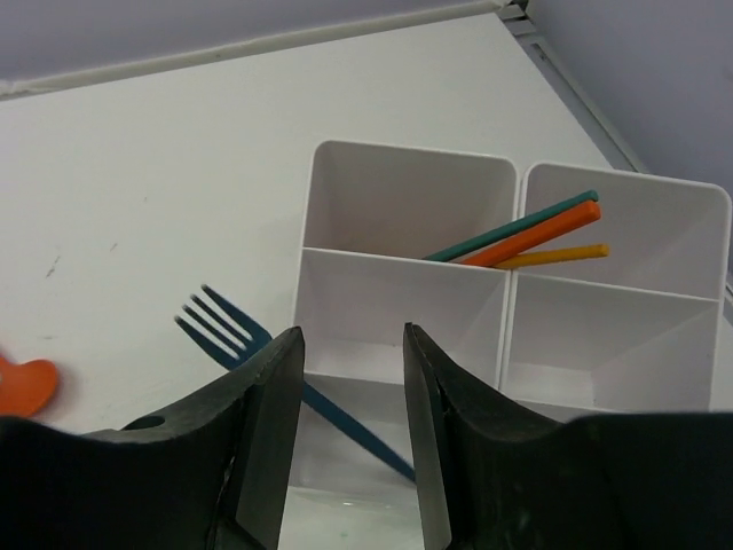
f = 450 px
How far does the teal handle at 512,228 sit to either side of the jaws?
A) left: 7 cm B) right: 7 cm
B)
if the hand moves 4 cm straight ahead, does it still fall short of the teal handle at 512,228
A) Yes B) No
A)
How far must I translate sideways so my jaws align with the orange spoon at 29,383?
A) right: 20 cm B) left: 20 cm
B)
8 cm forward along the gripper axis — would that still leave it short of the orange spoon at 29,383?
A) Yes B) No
B)
